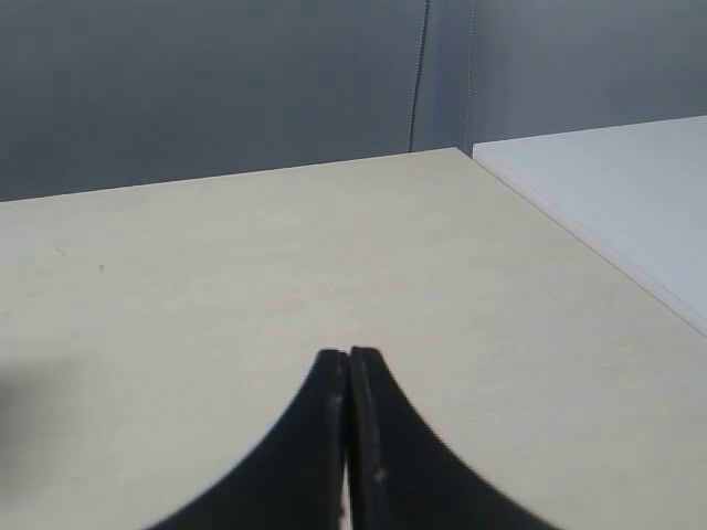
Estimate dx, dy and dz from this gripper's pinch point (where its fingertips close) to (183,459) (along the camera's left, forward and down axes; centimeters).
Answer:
(9.9, 20.6, 9.7)

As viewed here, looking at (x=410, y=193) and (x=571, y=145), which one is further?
(x=571, y=145)

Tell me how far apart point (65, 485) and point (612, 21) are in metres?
0.883

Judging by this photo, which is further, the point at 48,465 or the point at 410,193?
the point at 410,193

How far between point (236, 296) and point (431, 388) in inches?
7.29

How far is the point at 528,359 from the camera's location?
0.396 m

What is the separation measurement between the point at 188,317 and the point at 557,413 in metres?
0.282

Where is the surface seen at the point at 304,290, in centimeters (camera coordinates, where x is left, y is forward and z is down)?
(4.1, 47.0, 4.2)

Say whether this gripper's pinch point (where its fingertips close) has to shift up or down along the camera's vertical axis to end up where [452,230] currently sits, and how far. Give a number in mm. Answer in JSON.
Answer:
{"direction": "up", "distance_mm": 45}

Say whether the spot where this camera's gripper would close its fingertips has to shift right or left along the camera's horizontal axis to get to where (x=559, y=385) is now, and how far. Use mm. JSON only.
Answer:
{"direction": "right", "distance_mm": 142}

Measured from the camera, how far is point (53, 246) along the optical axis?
20.88 inches

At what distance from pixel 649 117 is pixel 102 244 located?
0.814 metres

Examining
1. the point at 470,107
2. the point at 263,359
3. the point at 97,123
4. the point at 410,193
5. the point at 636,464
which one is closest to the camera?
the point at 636,464

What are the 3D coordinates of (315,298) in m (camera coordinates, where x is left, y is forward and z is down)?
(0.031, 0.461, 0.047)

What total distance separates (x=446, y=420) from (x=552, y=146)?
1.630 ft

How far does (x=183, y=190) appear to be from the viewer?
63.9 centimetres

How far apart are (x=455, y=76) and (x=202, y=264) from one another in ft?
2.158

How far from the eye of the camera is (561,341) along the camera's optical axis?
1.350ft

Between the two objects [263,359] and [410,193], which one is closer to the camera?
[263,359]

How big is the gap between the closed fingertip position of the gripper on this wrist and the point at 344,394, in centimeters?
2.6

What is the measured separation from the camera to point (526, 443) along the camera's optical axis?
0.334m

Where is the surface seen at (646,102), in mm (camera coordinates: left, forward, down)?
(-462, 861, -221)

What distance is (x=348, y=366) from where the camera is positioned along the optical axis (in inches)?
4.16

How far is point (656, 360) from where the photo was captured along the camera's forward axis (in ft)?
1.294

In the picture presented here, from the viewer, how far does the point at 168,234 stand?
55.1 centimetres

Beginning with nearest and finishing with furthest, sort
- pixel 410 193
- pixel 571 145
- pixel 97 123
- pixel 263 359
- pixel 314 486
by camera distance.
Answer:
pixel 314 486 < pixel 263 359 < pixel 410 193 < pixel 571 145 < pixel 97 123

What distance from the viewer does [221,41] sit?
0.853m
